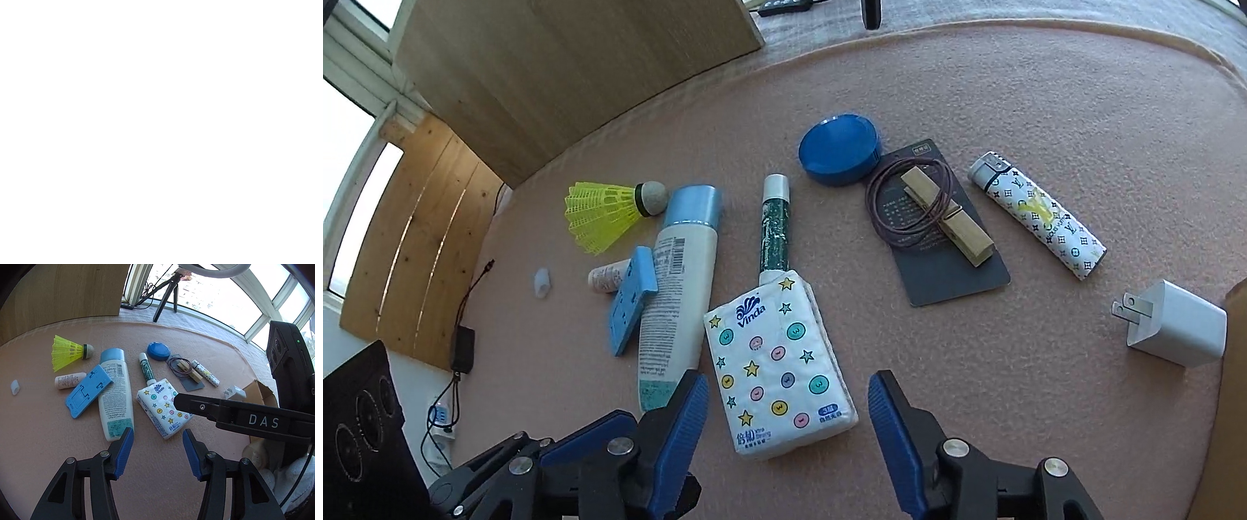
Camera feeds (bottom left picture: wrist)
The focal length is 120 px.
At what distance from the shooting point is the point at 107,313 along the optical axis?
26.7 centimetres

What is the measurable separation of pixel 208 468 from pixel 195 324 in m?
0.54

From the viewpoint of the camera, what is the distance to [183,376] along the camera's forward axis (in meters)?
0.24

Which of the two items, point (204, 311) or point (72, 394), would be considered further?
point (204, 311)

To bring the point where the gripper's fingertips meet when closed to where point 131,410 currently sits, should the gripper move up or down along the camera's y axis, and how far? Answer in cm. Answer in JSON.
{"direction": "up", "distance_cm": 1.9}

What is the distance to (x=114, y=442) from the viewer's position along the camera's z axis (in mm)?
91

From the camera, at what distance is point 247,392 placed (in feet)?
0.87

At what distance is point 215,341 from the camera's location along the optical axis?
0.40 meters

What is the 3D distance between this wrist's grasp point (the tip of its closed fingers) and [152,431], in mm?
43

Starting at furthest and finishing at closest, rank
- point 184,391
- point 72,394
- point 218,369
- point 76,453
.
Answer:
point 218,369 > point 184,391 > point 72,394 > point 76,453

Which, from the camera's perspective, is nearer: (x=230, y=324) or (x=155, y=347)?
(x=155, y=347)

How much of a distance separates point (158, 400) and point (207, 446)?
121mm

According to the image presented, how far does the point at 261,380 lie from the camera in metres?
0.45

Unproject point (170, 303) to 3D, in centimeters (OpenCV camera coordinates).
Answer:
(5.6, -43.3, 42.4)

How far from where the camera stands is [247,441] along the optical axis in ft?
0.74

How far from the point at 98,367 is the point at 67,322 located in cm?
25.6

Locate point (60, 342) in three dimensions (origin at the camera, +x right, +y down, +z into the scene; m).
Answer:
(-0.151, -0.086, 0.128)

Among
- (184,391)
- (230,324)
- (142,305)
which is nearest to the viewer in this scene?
(184,391)

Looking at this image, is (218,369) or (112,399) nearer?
(112,399)

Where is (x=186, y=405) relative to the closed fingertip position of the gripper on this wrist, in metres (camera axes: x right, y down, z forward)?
(0.029, -0.027, -0.010)

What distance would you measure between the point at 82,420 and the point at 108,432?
0.05 meters

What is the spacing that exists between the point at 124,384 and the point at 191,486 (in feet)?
0.61

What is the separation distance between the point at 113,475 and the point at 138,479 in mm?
92

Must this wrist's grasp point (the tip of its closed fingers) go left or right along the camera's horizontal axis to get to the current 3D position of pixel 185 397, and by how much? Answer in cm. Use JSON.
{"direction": "right", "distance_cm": 2.8}

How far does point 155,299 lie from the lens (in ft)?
1.29

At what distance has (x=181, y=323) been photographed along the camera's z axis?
0.38 m

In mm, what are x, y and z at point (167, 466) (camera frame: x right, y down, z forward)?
(13, 97, 153)
